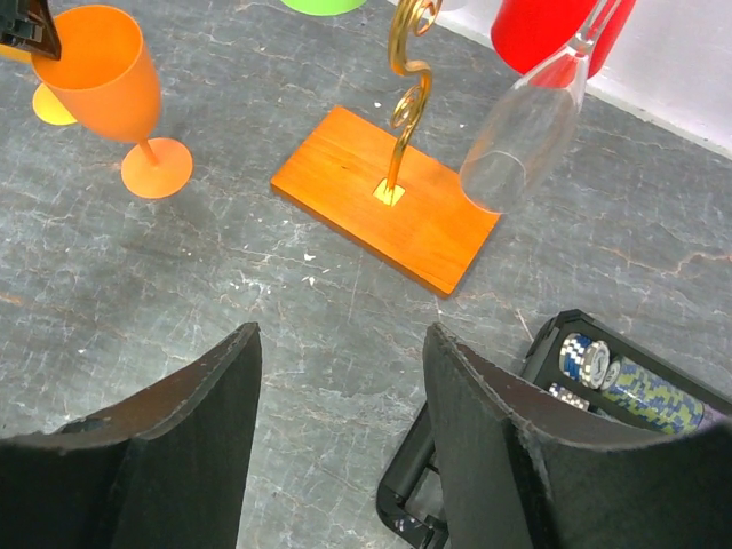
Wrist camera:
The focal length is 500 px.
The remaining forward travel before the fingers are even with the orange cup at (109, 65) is 314 mm.
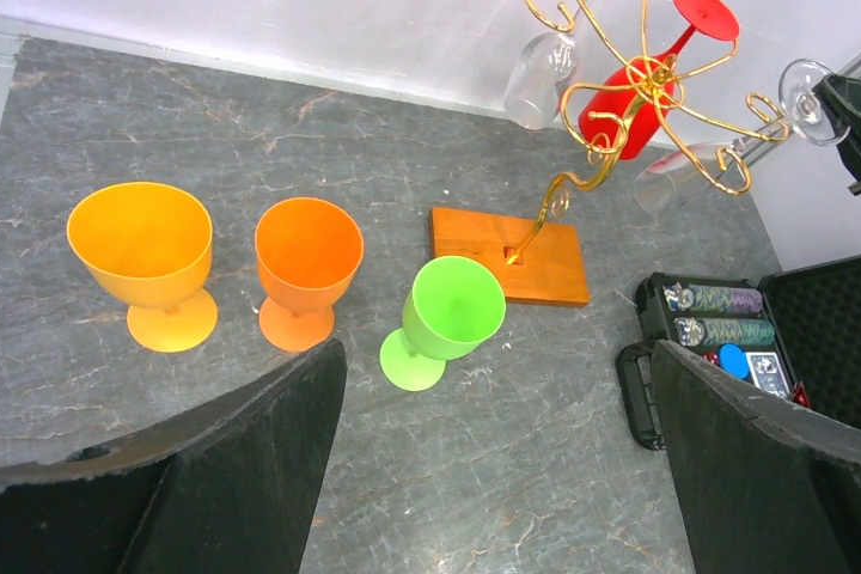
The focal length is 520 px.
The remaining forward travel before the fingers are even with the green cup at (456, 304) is 223 mm.
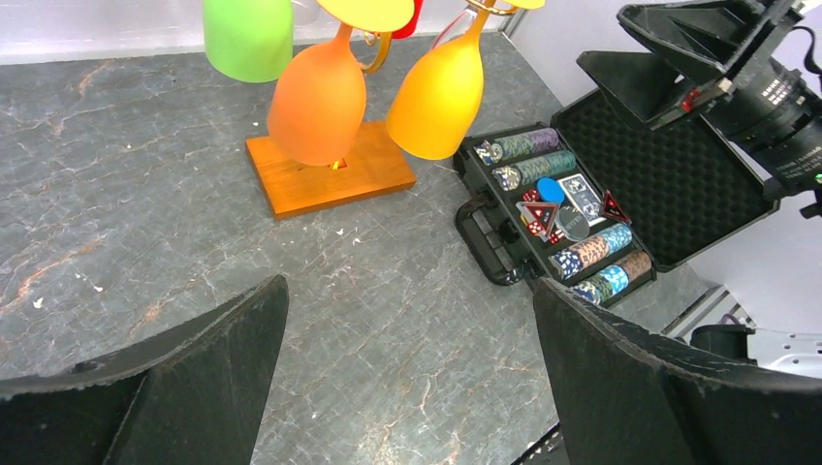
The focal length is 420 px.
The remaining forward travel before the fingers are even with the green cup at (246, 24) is 286 mm.
